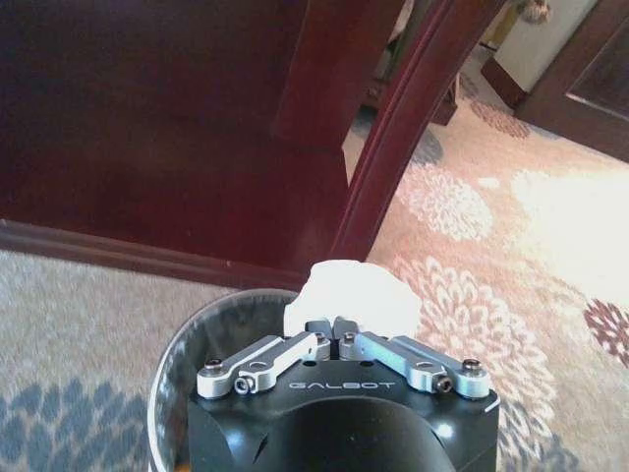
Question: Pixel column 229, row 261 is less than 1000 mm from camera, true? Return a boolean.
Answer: True

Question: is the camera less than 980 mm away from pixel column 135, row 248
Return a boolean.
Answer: True

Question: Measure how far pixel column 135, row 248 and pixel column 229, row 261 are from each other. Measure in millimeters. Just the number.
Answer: 142

